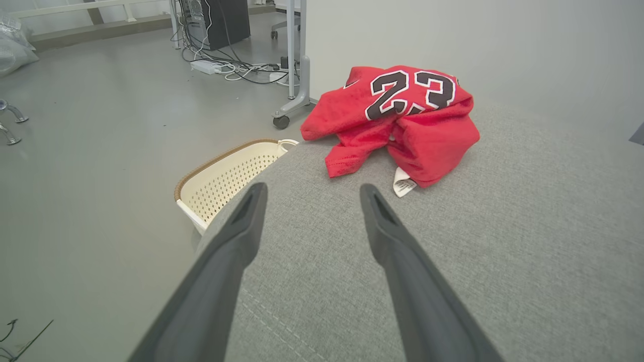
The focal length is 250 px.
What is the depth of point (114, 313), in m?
0.492
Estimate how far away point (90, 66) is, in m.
1.492
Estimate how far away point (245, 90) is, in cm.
125.5
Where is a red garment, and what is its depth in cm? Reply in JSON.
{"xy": [408, 103], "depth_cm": 23.8}
